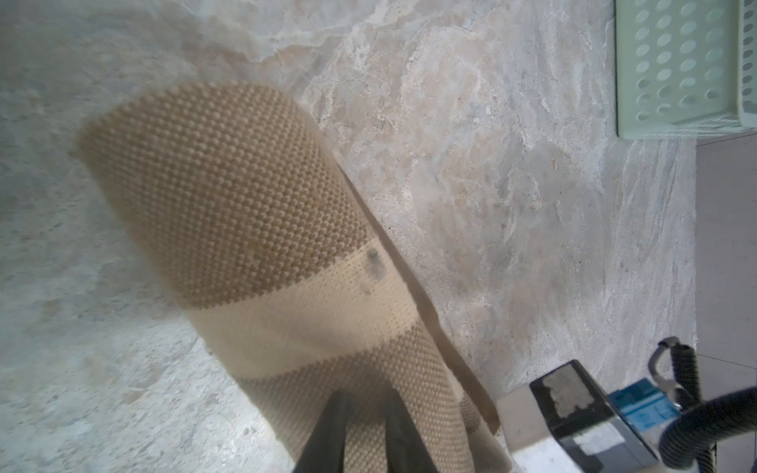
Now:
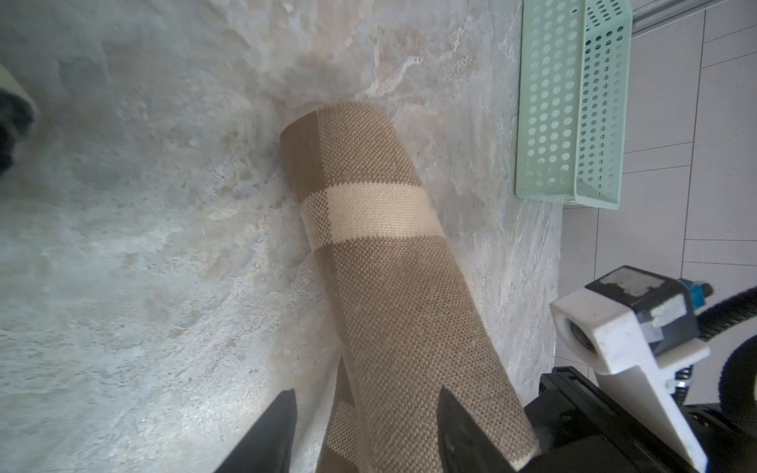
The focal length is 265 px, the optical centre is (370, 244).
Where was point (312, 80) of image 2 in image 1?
[284, 17]
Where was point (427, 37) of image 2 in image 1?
out of view
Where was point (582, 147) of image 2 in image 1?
[728, 46]
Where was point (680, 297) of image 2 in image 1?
moved
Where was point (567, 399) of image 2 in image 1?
moved
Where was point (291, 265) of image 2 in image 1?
hidden
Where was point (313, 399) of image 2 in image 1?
hidden
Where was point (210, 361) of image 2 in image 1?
[191, 422]
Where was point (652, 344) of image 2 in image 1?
moved
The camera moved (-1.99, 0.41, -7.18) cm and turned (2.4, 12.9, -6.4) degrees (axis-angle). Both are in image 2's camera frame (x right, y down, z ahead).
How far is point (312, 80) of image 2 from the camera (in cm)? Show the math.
Match in image 1: (284, 17)
Lens distortion: small, but non-square pixels can throw off triangulation
Depth by eye ≈ 21.0 cm
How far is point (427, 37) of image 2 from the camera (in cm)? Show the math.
Match in image 1: out of view, so can't triangulate
Depth by eye ≈ 28.4 cm
